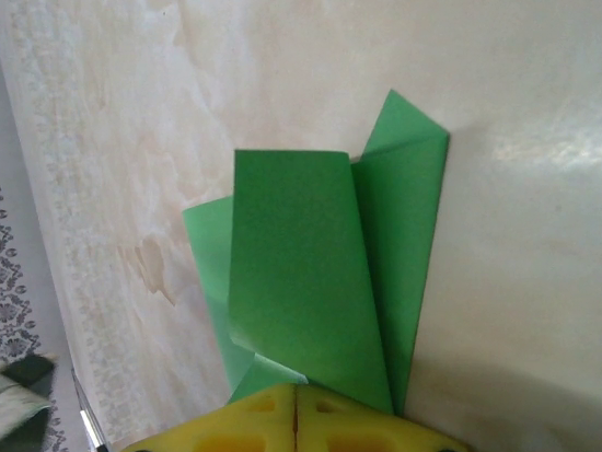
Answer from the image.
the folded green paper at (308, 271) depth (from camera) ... 66 millimeters
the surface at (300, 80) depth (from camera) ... 79 millimeters
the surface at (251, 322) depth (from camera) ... 68 millimeters
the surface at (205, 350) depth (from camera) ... 151 millimeters
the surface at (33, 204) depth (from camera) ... 645 millimeters
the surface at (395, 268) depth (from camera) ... 68 millimeters
